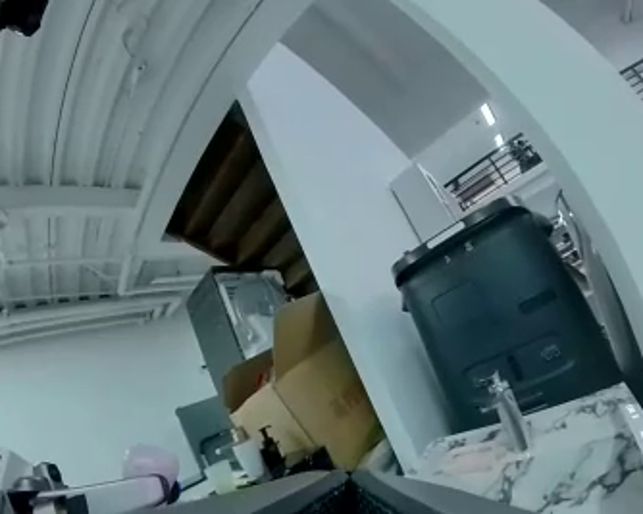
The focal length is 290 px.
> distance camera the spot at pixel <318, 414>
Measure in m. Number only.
0.9
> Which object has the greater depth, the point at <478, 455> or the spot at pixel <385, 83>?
spot at pixel <385, 83>
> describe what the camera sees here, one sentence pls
A tilted wide-angle indoor view shows an open cardboard box with bottles near it, a big dark plastic bin by a marbled surface, a white wall and the underside of some wooden stairs.
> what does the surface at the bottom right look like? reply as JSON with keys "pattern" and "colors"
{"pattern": "marbled", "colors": ["white", "gray"]}
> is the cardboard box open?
Yes, its flaps are up.
